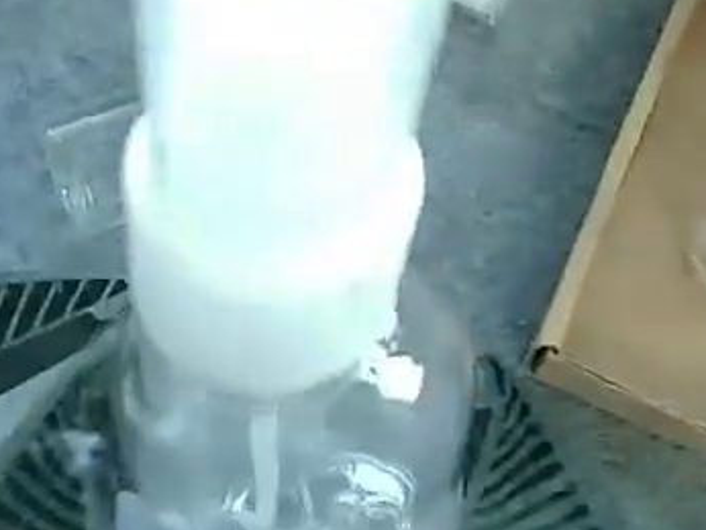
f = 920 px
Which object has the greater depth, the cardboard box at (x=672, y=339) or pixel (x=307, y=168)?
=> the cardboard box at (x=672, y=339)
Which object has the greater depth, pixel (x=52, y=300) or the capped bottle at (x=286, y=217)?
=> pixel (x=52, y=300)
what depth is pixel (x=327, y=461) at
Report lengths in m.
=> ~0.103 meters
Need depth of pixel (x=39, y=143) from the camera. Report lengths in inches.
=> ~12.7 inches
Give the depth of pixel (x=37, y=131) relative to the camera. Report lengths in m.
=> ~0.324 meters
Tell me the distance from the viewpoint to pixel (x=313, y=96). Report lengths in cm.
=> ~6.6 centimeters
